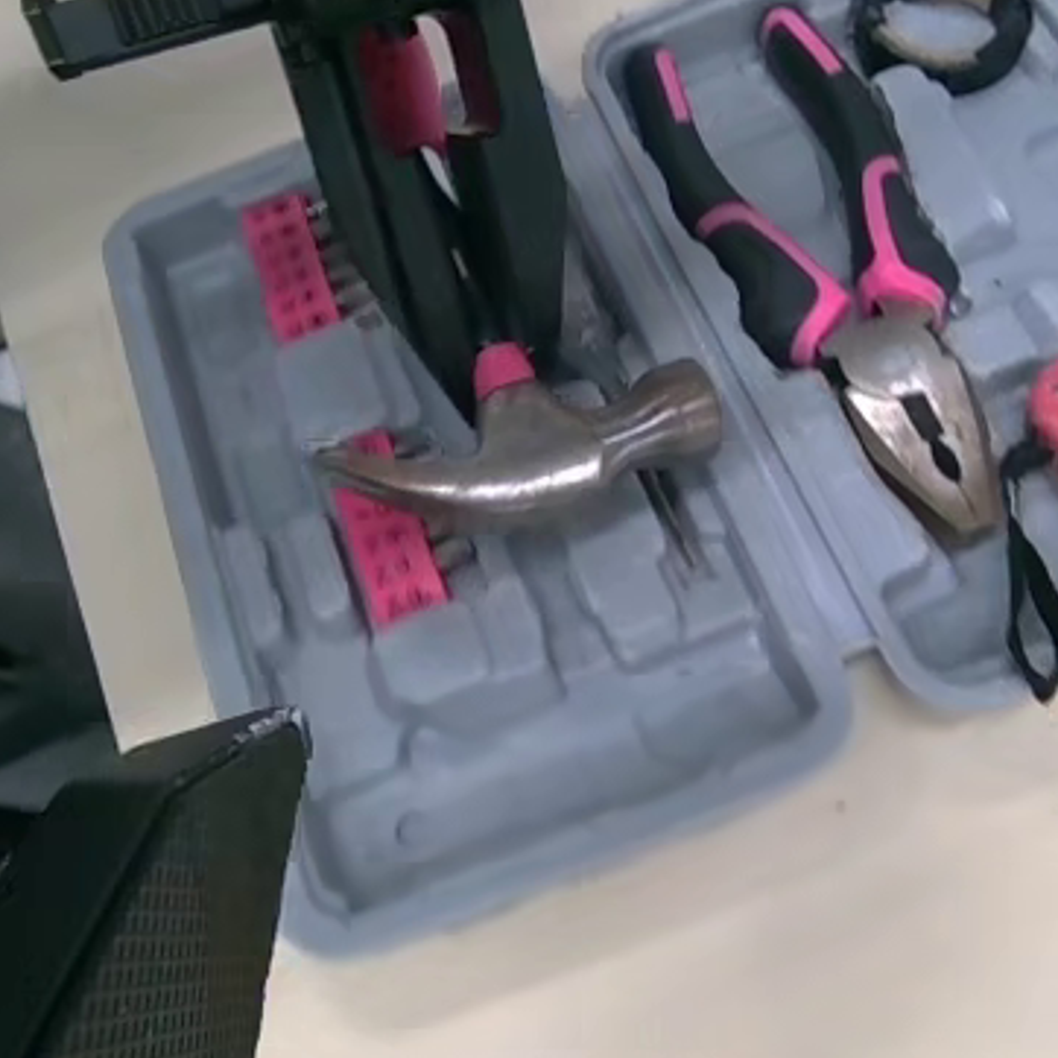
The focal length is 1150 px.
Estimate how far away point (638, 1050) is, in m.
0.22
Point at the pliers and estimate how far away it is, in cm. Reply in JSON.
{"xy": [910, 384], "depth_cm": 24.9}
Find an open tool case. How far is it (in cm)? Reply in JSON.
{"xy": [556, 773], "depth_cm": 23.8}
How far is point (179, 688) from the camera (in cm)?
25.9
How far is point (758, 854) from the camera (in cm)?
23.1
